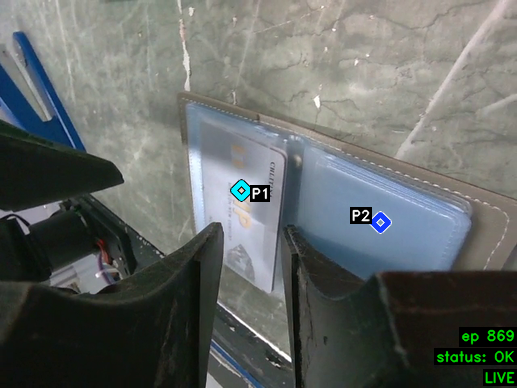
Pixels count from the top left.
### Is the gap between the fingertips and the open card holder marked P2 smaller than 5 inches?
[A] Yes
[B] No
A

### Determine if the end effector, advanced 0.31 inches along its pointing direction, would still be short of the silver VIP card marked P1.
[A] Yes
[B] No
A

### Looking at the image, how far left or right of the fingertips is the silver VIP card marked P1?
0.3 inches left

